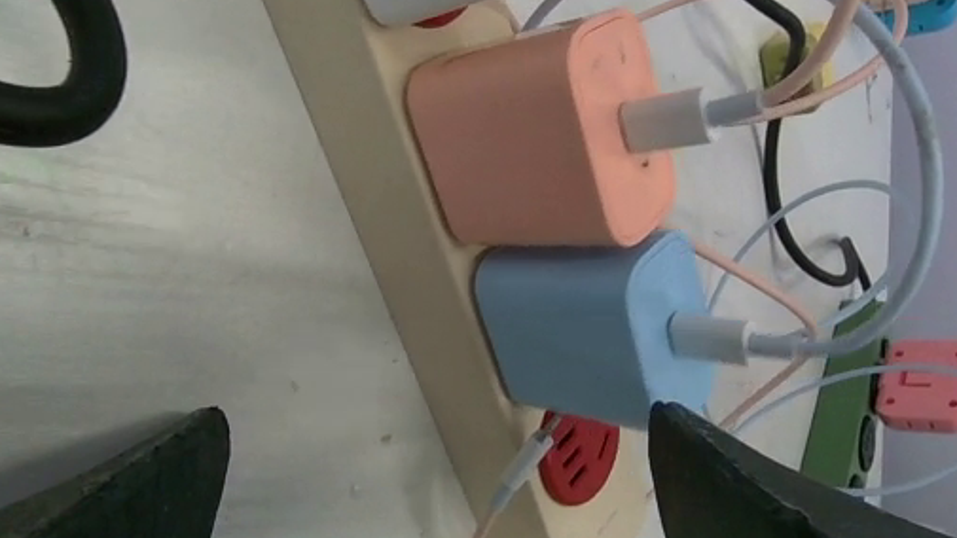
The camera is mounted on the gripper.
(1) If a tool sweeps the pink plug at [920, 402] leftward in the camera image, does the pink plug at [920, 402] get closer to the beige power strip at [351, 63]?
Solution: Yes
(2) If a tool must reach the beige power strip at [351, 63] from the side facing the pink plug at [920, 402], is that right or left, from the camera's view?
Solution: Right
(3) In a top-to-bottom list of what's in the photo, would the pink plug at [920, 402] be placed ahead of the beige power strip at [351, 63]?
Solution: No
